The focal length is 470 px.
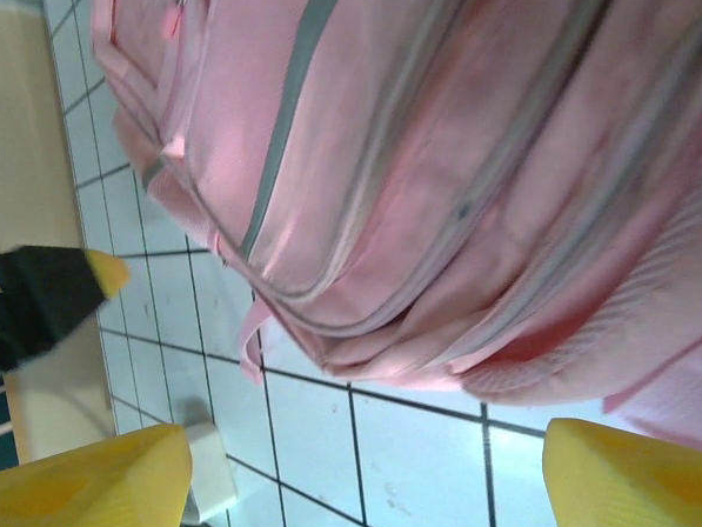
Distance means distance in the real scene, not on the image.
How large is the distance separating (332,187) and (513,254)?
75 mm

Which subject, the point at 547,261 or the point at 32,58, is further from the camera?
the point at 32,58

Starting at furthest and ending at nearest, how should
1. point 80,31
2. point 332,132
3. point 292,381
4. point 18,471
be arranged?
point 80,31 > point 292,381 > point 332,132 > point 18,471

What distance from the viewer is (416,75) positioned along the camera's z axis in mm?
149

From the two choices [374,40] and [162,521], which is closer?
[162,521]

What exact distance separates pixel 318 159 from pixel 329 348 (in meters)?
0.10

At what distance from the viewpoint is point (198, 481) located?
42.5 centimetres

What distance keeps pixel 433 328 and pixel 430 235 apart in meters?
0.03

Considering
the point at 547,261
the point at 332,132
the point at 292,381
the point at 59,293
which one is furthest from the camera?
the point at 292,381

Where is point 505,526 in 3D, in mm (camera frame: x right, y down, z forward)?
(82, 140, 241)

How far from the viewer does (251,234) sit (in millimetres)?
233

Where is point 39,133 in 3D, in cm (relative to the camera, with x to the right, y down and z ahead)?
(-45.4, -18.9, 67.7)

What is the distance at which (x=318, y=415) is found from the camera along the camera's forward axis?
13.36 inches

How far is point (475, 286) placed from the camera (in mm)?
165

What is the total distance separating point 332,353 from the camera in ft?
0.76

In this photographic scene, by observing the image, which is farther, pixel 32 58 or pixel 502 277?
pixel 32 58

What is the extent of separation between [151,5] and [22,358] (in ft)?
0.82

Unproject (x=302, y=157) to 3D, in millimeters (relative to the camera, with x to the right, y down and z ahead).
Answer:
(-20, -44, 192)

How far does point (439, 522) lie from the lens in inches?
10.71

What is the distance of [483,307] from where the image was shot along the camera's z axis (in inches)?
6.34

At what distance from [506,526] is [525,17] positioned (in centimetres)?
23.8

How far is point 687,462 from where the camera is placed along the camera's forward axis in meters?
0.07

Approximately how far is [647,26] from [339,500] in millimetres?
330
